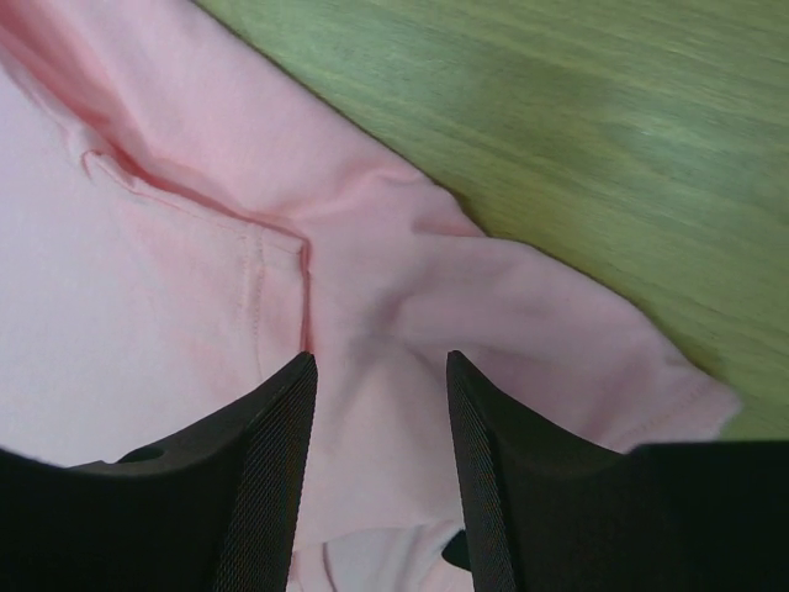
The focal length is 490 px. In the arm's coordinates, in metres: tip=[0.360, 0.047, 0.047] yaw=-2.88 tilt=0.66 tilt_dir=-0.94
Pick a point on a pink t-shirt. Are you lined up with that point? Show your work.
Pink t-shirt: at (204, 227)
Going straight down, the gripper lands at: (400, 337)
Gap right in the picture ~ -0.075 m
Gap up in the picture ~ 0.038 m
Picture right, in the arm's axes = (cos(yaw), sin(yaw)) = (cos(-2.88), sin(-2.88)) = (-0.966, -0.259)
Picture up, in the arm's axes = (-sin(yaw), cos(yaw)) = (0.259, -0.966)
Move = gap right * picture right + gap up * picture up = -0.075 * (-0.966, -0.259) + 0.038 * (0.259, -0.966) = (0.082, -0.017) m
Goal = tip + move = (0.360, 0.047) + (0.082, -0.017) = (0.442, 0.030) m
Length of the move = sqrt(0.082**2 + (-0.017)**2) = 0.084 m
Lined up (within 0.02 m)? 0.084 >= 0.02, so no
